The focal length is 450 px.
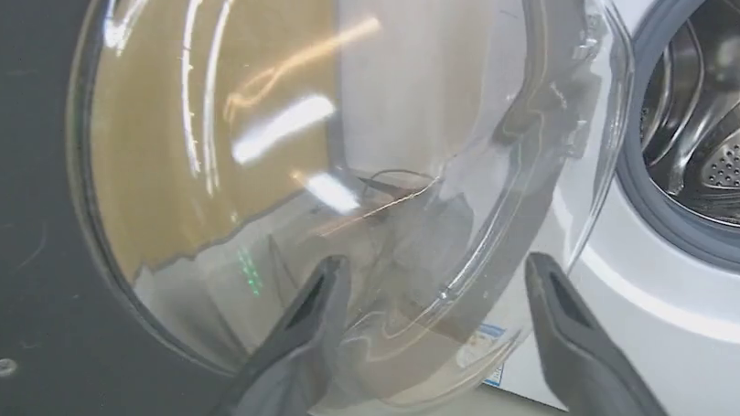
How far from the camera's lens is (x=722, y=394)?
46.4 centimetres

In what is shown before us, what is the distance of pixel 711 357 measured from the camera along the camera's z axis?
453 millimetres

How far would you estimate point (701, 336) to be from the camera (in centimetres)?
44.9

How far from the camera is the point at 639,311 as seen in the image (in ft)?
1.558

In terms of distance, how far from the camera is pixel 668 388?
49.7 centimetres

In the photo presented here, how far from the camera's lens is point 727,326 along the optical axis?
43.9 centimetres

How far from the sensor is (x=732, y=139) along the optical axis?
653 millimetres

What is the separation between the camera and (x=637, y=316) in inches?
18.89

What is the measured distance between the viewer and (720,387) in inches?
18.18
